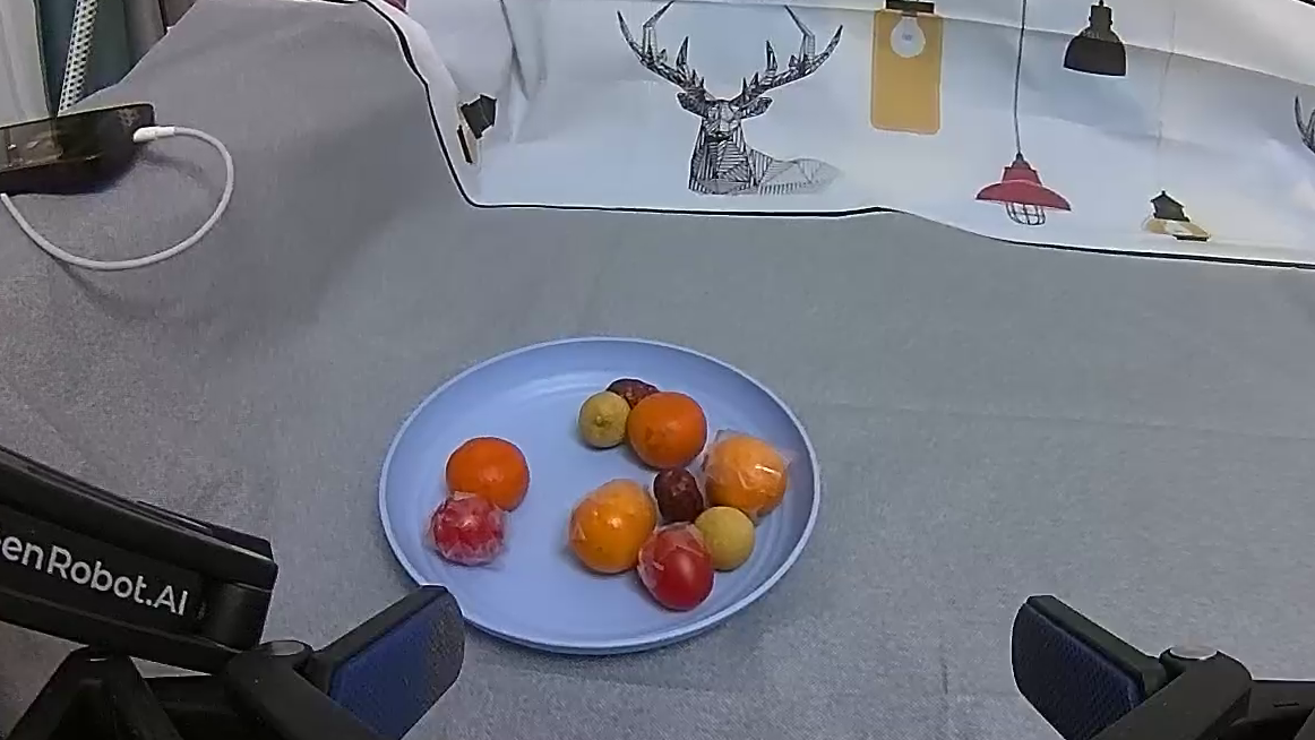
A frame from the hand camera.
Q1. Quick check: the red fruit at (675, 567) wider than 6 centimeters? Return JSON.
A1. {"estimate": false}

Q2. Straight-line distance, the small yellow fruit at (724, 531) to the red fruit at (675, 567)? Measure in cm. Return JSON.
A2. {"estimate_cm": 3.2}

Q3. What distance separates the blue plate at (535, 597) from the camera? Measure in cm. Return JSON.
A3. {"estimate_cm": 34.6}

